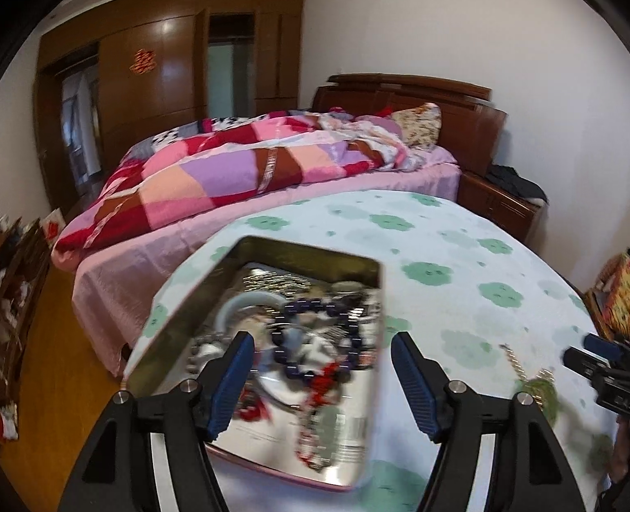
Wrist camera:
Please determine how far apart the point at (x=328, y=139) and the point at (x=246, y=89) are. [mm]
2500 mm
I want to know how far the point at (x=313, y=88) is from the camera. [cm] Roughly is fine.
274 cm
